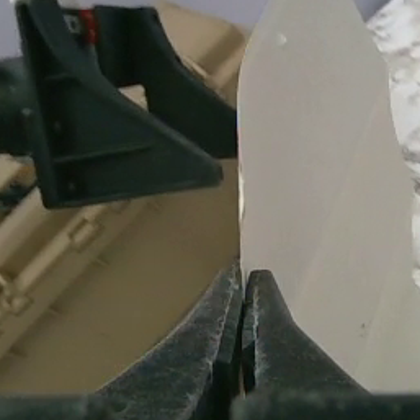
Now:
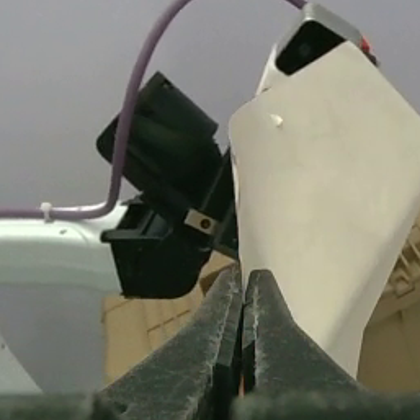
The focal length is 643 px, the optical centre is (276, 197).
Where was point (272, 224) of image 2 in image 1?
moved
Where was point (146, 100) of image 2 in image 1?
moved
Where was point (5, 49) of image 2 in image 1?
out of view
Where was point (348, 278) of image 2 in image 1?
moved
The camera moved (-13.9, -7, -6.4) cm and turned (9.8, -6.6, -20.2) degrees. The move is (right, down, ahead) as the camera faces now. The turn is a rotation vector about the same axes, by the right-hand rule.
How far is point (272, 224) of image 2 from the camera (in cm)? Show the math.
Same point in image 1: it moved, so can't triangulate
Depth ≈ 17.8 cm
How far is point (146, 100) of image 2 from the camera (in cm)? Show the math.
Same point in image 1: it moved, so can't triangulate
Depth ≈ 42.7 cm
